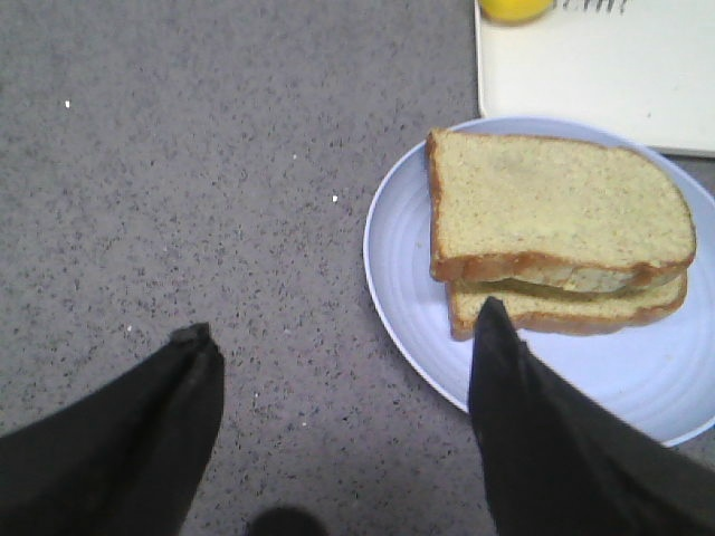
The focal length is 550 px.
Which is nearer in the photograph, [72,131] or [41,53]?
[72,131]

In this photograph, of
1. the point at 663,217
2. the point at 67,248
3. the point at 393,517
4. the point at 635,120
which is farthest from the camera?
the point at 635,120

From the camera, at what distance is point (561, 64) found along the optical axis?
1.481 feet

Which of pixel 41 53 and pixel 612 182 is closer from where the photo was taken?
pixel 612 182

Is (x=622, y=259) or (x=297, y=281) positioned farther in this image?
(x=297, y=281)

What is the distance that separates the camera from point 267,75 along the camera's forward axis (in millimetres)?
441

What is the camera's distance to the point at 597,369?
0.310 m

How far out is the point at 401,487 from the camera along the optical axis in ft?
0.898

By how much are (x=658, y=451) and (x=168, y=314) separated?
0.962 feet

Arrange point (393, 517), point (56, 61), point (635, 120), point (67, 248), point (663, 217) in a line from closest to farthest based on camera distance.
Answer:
1. point (393, 517)
2. point (663, 217)
3. point (67, 248)
4. point (635, 120)
5. point (56, 61)

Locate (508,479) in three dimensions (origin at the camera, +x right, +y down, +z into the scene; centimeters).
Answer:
(2.6, 4.1, 9.6)

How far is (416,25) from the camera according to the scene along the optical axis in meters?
0.482

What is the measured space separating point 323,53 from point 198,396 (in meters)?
0.407

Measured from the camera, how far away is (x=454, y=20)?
0.486 meters

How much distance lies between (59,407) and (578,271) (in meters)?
0.278

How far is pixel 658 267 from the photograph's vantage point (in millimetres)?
276

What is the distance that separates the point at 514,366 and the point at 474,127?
29.6 centimetres

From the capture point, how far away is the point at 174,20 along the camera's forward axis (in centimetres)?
47.7

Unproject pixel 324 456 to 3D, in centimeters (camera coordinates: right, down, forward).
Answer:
(-1.7, 10.9, 28.1)

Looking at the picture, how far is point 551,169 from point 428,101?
0.140 meters

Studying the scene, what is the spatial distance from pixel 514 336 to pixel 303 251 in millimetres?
256

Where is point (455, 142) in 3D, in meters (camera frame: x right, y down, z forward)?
(0.060, -0.062, 0.337)

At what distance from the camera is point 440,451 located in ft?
0.929
